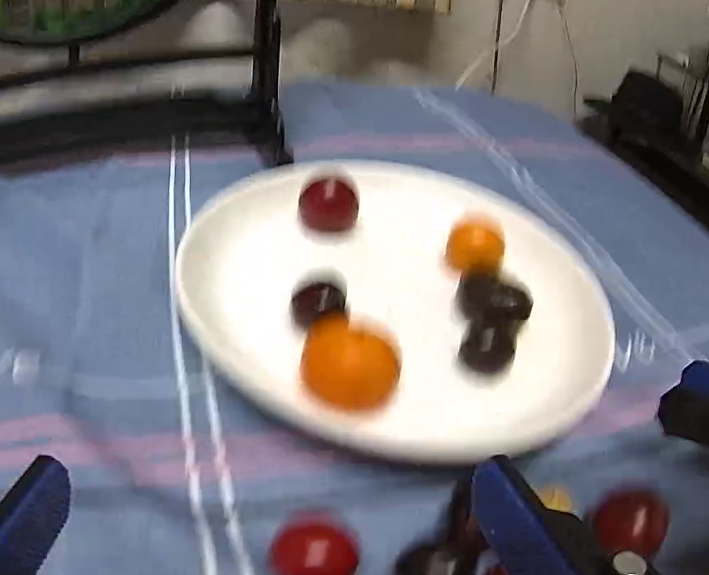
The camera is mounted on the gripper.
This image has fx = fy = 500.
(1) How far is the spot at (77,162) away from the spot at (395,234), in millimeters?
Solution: 302 mm.
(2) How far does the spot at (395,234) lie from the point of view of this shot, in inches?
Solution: 14.0 in.
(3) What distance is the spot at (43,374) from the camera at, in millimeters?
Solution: 211 mm.
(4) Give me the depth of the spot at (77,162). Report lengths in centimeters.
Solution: 40.8 cm.
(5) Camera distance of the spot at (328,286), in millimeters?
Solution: 260 mm.
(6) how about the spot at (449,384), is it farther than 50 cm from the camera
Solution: No.
